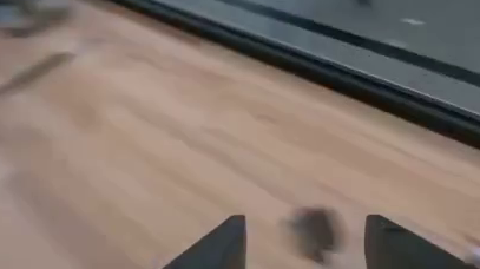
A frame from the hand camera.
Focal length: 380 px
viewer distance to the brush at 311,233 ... 12.0 inches
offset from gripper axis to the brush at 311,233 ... 0.8 inches right, 4.0 inches down
